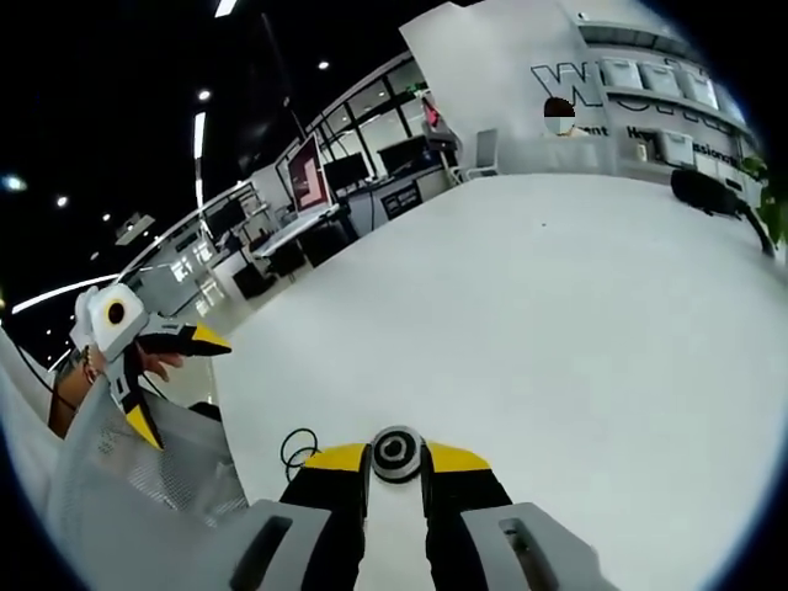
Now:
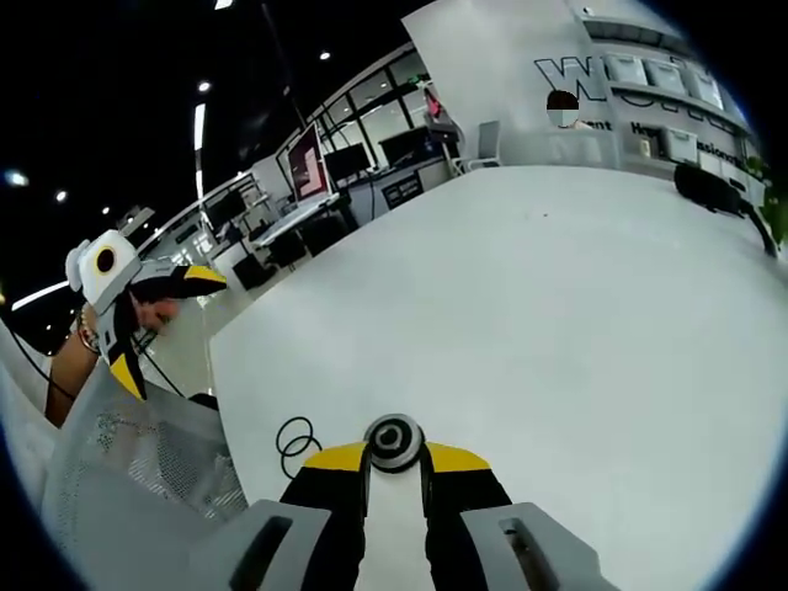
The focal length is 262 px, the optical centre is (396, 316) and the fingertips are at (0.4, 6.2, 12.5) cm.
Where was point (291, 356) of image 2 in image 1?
[293, 368]
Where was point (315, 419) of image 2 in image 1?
[318, 430]
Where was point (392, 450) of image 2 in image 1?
[396, 461]
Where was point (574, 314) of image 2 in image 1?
[572, 323]
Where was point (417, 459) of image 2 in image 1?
[419, 470]
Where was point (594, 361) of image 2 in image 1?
[592, 369]
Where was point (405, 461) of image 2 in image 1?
[409, 472]
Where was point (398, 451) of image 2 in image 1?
[402, 462]
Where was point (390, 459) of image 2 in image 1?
[395, 470]
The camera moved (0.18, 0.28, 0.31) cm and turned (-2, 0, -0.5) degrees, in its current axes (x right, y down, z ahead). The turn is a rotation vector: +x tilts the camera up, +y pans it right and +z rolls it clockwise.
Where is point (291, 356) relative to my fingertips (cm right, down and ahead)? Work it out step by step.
Match in image 1: (293, 368)
Lens distortion: small
With the camera's turn undone = (293, 368) rotated by (2, 0, 0.5) degrees = (293, 358)
Shift in x = 293 - 291 = 2 px, too small to triangulate
Depth ~ 31.6 cm
Right of the camera ~ -13.6 cm
Down from the camera ~ 5.2 cm
Offset = (right, down, depth) - fingertips = (-13.6, 5.2, 31.6) - (0.4, 6.2, 12.5) = (-14.0, -1.0, 19.1) cm
Between the fingers? no
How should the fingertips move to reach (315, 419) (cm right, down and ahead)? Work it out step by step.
Match in image 1: (318, 430)
Lens distortion: small
With the camera's turn undone = (318, 430) rotated by (2, 0, 0.5) degrees = (318, 419)
Shift in x = 318 - 315 = 3 px, too small to triangulate
Depth ~ 22.2 cm
Right of the camera ~ -7.5 cm
Down from the camera ~ 9.6 cm
Offset = (right, down, depth) - fingertips = (-7.5, 9.6, 22.2) - (0.4, 6.2, 12.5) = (-7.9, 3.4, 9.7) cm
Between the fingers? no
